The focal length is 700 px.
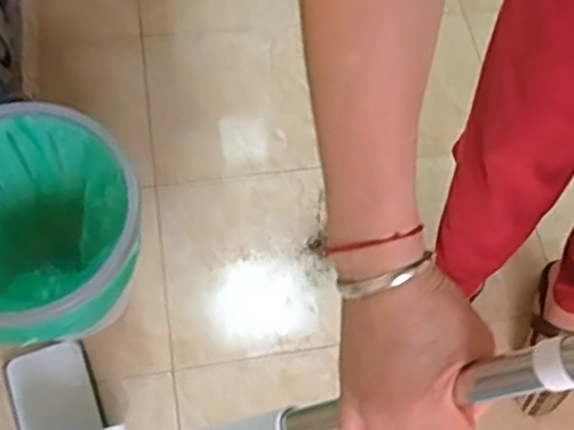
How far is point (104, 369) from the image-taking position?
989 millimetres

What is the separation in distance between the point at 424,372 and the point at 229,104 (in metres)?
0.905

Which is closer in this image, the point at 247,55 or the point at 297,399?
the point at 297,399

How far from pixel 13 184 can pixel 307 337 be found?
453 mm

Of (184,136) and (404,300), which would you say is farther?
(184,136)

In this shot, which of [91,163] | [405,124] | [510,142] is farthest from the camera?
[91,163]

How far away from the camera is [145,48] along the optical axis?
48.85 inches

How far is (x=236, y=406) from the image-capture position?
96.3 centimetres

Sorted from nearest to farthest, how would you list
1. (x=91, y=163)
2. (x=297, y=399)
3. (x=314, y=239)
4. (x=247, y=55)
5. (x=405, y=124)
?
(x=405, y=124), (x=91, y=163), (x=297, y=399), (x=314, y=239), (x=247, y=55)

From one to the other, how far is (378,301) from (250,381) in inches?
25.60

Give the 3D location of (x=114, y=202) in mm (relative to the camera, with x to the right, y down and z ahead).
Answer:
(-211, -14, 874)

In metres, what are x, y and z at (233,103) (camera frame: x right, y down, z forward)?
(-0.090, -0.190, 1.206)

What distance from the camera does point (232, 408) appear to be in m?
0.963

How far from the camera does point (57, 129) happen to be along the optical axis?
898mm

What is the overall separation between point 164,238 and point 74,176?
18.9 cm

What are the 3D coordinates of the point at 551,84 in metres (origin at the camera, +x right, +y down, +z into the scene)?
(0.226, -0.111, 0.591)

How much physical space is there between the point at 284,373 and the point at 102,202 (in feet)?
1.123

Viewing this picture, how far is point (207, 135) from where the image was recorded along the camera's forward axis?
117.6 cm

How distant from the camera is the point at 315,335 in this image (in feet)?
3.398

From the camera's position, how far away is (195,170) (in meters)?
1.150

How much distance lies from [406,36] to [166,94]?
92.4 centimetres

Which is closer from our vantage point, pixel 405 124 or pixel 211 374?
pixel 405 124

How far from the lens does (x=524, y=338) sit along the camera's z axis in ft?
3.409
